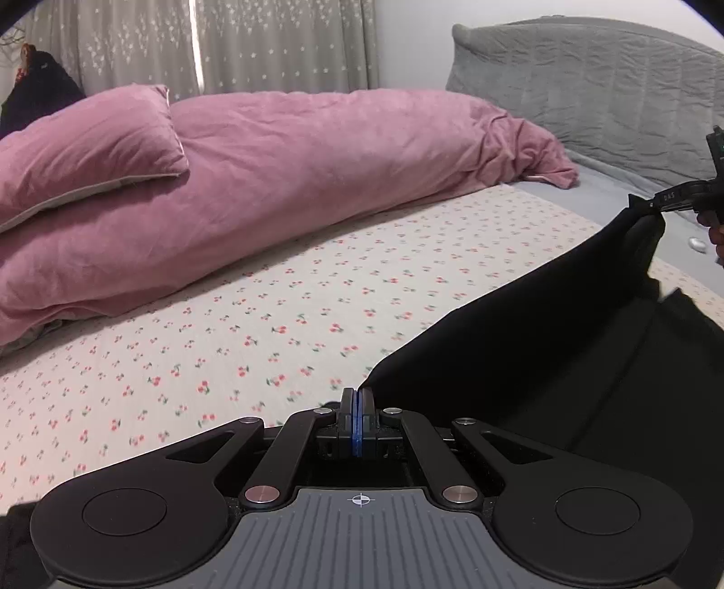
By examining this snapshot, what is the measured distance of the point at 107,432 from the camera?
0.804ft

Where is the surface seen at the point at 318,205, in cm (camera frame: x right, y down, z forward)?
(-6.8, -16.2, 49.2)

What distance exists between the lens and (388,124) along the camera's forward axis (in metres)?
0.559

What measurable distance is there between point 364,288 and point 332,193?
18.2cm

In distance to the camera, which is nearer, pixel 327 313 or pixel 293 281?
pixel 327 313

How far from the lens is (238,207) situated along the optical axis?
426 mm

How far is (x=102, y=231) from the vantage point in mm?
348

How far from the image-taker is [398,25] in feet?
5.407

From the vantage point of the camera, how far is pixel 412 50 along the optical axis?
168.7 centimetres

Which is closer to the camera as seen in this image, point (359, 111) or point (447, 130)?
point (359, 111)

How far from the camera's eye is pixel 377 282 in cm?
42.0

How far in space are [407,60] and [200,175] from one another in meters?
2.058

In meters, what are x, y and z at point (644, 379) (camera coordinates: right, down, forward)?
(0.283, 0.067, 0.247)

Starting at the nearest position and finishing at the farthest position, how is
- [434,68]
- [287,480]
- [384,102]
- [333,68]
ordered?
[287,480], [384,102], [434,68], [333,68]

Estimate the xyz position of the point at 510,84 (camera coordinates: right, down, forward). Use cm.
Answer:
(63.7, -98.6, 111.5)

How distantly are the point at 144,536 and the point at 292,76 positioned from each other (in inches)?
94.47

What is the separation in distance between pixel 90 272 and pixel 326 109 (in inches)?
19.19

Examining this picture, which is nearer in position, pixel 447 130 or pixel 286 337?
pixel 286 337

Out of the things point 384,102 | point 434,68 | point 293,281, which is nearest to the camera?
point 293,281

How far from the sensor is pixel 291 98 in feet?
1.897

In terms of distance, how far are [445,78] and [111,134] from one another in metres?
1.885

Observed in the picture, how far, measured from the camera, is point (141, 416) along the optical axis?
0.266 metres

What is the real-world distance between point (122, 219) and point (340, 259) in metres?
0.321
